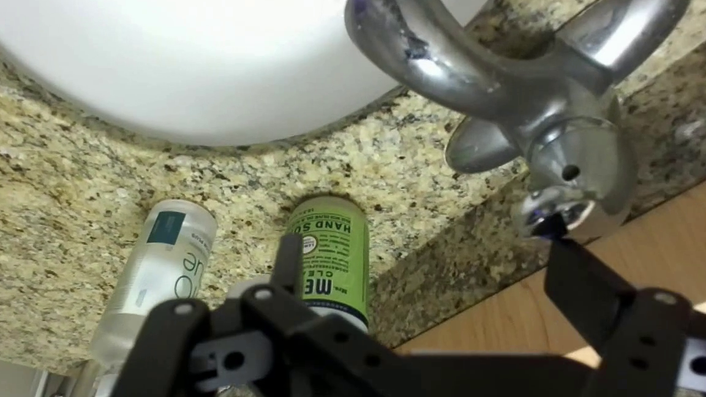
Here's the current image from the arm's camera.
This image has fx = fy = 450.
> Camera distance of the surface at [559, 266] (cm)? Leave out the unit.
15.4
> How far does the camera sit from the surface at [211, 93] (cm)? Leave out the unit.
31.6
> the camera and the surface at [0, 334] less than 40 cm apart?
no
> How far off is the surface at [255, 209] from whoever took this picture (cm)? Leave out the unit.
38.4
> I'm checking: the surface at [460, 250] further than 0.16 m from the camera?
yes
